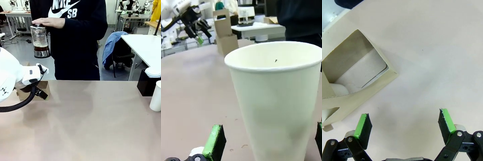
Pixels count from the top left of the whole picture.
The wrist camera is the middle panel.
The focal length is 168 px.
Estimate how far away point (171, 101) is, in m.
0.420
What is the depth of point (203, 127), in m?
0.314
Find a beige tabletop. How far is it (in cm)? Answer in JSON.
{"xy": [177, 109], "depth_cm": 38.1}
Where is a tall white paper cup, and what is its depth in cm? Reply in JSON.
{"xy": [275, 109], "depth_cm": 12.6}
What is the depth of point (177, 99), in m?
0.430
